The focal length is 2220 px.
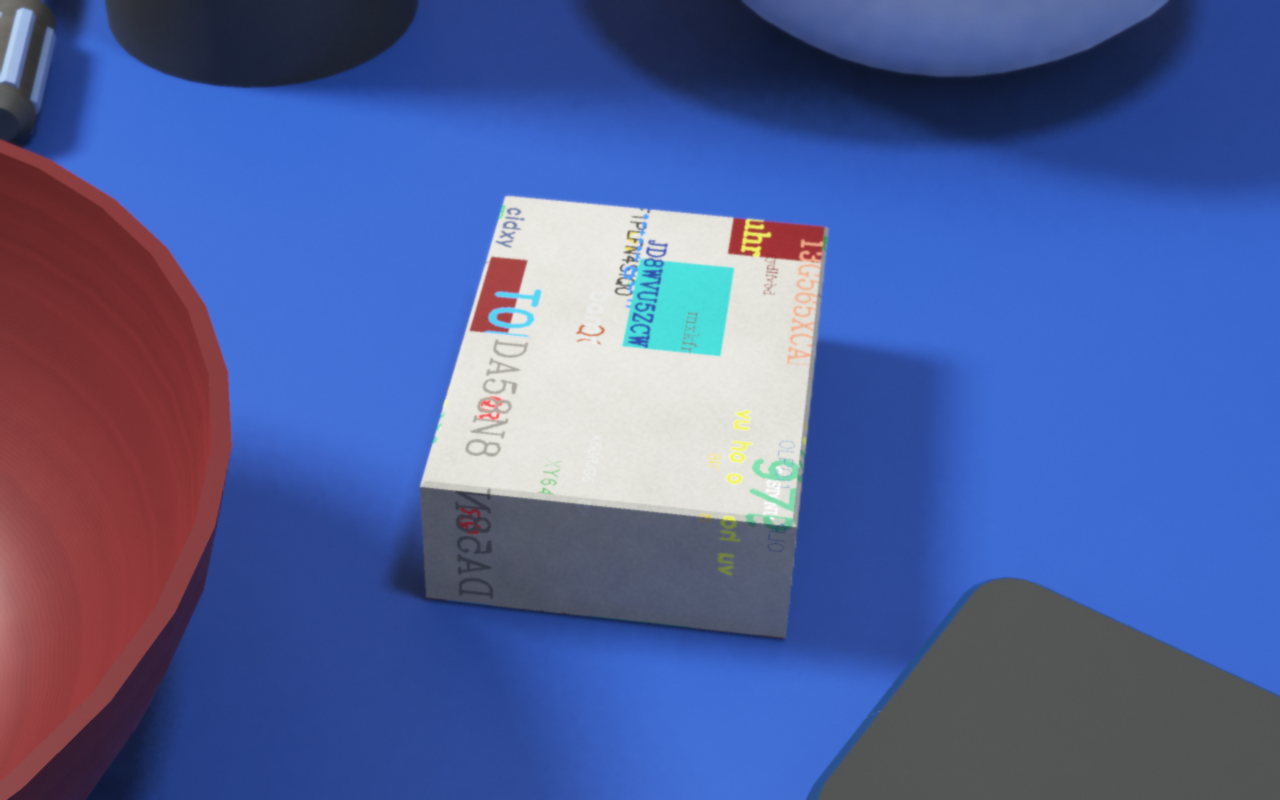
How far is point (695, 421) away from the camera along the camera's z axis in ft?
1.287

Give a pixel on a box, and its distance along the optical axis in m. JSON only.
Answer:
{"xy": [629, 418], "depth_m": 0.392}

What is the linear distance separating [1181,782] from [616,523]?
0.102 metres

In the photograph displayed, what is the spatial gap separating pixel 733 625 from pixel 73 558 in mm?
114

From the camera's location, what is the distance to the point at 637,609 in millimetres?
392

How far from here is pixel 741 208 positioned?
489 mm

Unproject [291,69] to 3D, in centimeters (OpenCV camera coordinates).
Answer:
(-8.1, -7.7, 51.8)

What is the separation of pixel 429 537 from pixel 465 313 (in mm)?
83

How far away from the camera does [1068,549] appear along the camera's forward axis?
41.2 cm

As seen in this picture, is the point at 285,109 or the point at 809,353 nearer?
the point at 809,353

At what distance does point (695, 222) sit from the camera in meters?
0.436

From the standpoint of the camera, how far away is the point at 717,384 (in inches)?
15.74

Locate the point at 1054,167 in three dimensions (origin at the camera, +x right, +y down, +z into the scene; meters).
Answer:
(0.094, -0.053, 0.504)

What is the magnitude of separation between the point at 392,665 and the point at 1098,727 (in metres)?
0.121

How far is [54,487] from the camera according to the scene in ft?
1.268

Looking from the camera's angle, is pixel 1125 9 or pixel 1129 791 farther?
pixel 1125 9

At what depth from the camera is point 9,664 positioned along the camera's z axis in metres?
0.373

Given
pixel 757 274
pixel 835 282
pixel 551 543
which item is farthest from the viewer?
pixel 835 282
